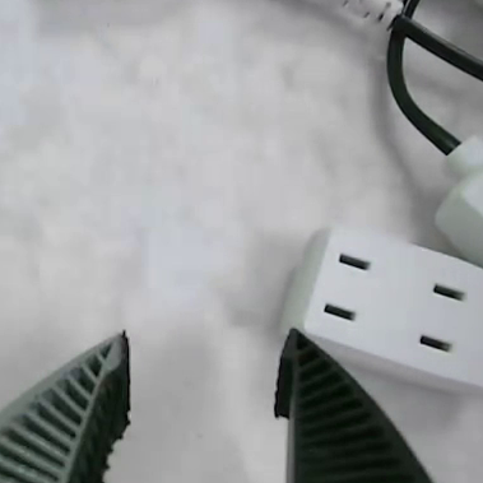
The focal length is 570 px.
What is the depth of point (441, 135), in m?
0.147
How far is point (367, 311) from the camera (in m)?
0.130
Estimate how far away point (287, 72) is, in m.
0.171
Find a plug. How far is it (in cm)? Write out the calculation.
Position in the image: (395, 307)
Edges: (396, 375), (434, 251)
Size in the image = √((434 − 396)² + (375 − 251)²) = 130 px
True size ≈ 3.0 cm
Distance = focal length × true size / size in the image = 570 × 3.0 / 130 = 13.2 cm
